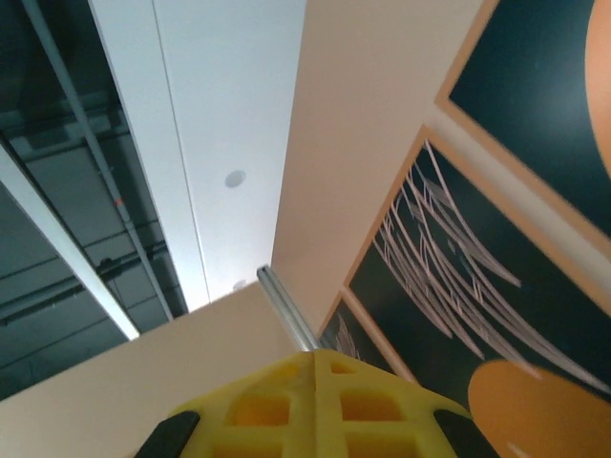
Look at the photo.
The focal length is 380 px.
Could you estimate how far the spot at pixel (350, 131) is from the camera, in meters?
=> Approximately 0.434 meters.
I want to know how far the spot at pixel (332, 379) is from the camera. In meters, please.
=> Close to 0.075 meters.
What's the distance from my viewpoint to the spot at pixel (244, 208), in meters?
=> Its depth is about 2.656 meters.
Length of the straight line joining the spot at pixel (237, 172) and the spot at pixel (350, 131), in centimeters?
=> That's roughly 194.5 centimeters.
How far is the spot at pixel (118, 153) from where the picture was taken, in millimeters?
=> Around 2747 millimeters.
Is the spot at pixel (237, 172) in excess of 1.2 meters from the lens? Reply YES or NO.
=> YES
